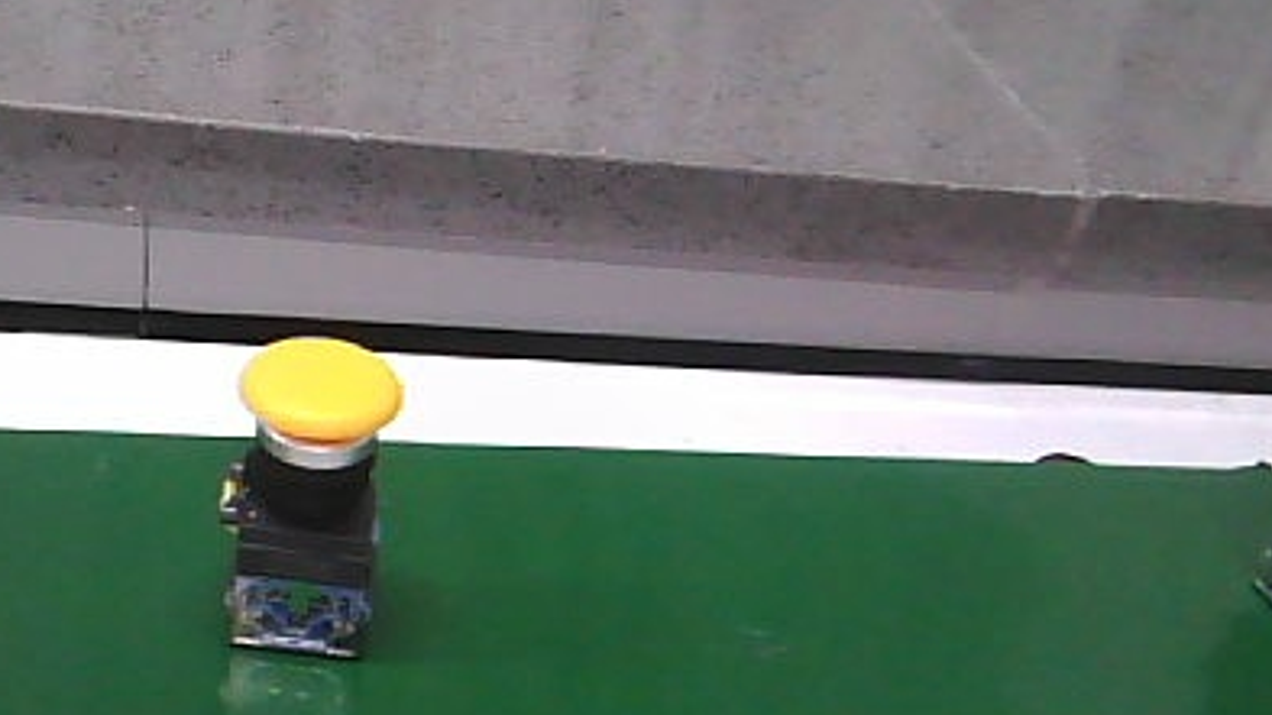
the yellow button measured width - 3.7cm
